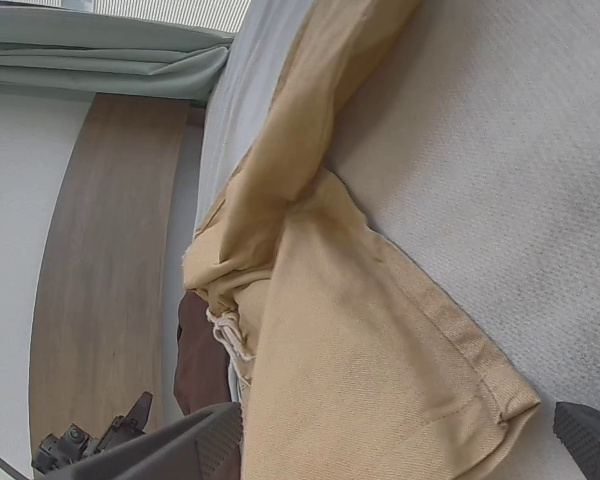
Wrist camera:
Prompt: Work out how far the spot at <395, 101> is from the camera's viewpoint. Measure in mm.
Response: 162 millimeters

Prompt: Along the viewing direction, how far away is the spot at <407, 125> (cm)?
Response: 15.1 centimeters

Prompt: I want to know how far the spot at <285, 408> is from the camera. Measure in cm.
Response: 12.9 centimeters

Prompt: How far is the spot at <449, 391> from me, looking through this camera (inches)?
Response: 3.9 inches

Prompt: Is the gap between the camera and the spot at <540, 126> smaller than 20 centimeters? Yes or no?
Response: Yes

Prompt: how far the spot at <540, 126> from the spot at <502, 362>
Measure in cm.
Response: 7.9 centimeters

